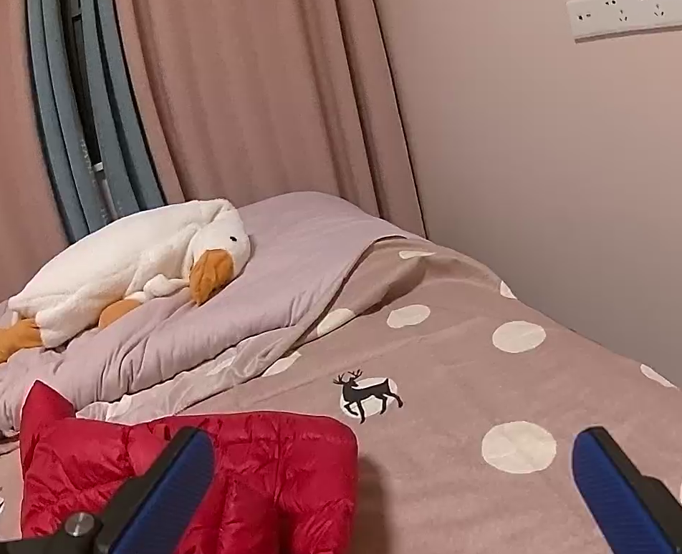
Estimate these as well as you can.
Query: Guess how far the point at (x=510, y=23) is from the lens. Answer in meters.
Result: That's 0.867 m.
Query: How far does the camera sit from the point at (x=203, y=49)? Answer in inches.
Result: Roughly 51.6 in.
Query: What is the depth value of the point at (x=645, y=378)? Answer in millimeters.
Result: Roughly 368 mm from the viewpoint.
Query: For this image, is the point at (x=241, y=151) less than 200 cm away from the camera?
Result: yes
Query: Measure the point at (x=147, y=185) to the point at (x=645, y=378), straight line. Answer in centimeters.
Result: approx 144.0 cm
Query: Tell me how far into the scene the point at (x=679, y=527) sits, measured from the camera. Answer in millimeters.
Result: About 54 mm.
